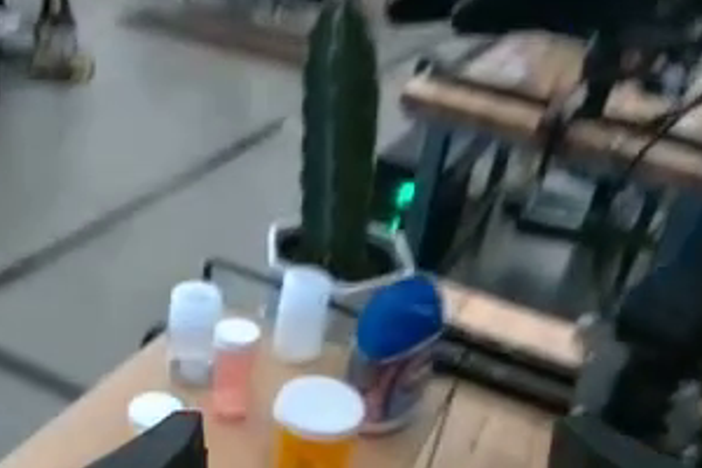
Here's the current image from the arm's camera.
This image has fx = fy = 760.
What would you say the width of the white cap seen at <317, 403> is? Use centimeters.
Somewhere near 4.6 centimeters.

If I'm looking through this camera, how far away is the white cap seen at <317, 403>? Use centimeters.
39.7 centimeters, roughly.

